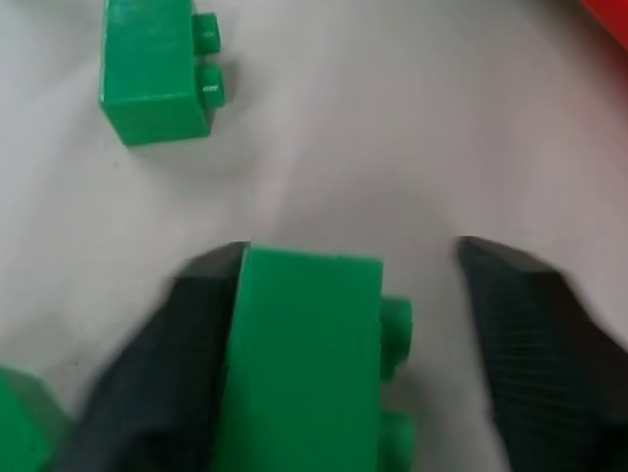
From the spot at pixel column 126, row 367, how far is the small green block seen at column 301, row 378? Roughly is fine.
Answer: 2 centimeters.
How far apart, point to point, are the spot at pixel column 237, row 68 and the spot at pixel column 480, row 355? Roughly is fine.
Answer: 8 centimeters.
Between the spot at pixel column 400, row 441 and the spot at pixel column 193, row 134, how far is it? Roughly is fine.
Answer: 7 centimeters.
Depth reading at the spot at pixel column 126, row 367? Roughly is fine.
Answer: 7 centimeters.
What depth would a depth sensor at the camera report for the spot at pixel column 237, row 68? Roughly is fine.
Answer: 12 centimeters.
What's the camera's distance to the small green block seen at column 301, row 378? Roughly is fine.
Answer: 7 centimeters.
